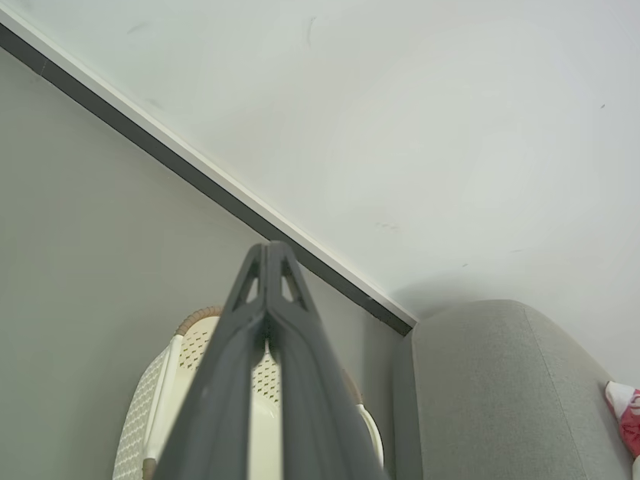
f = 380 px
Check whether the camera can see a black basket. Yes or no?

No.

The spot at pixel (47, 391) and the basket located at (148, 443): which one is nearer to the camera? Not visible? Then just say "N/A".

The basket located at (148, 443).

Estimate the real-world distance between the spot at pixel (487, 429) and the spot at pixel (71, 83).

86.5 cm.

